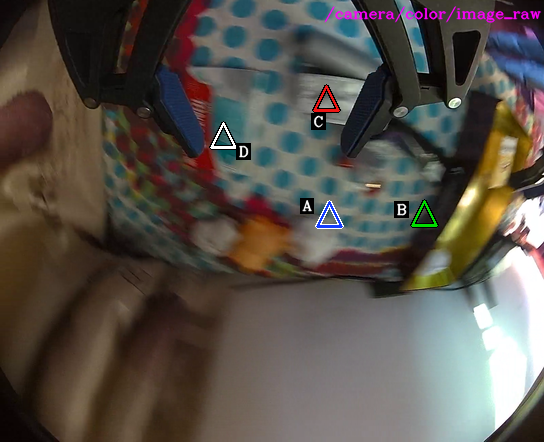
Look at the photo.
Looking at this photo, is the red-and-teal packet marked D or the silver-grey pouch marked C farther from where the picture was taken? The red-and-teal packet is farther.
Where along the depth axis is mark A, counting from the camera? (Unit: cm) About 26.5 centimetres from the camera.
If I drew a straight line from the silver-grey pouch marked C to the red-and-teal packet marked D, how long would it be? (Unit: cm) Somewhere around 10.1 centimetres.
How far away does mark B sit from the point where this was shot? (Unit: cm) That's 25.8 centimetres.
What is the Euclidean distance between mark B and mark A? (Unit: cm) Somewhere around 15.8 centimetres.
